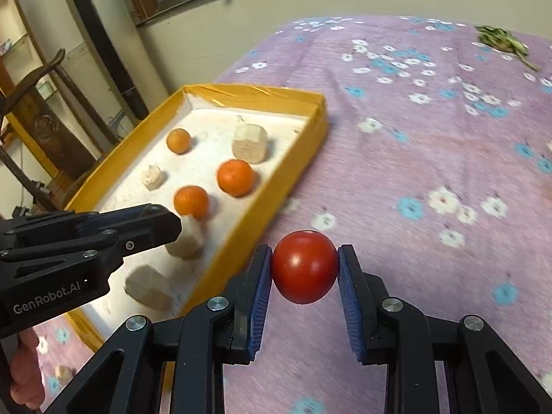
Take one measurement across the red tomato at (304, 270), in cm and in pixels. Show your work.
Physical span ≈ 3.1 cm
Edges: (304, 230), (304, 304)
Span in the image = 304 - 230 = 74 px
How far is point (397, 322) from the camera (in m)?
0.065
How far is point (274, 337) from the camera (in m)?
0.165
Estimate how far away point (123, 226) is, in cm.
12.4
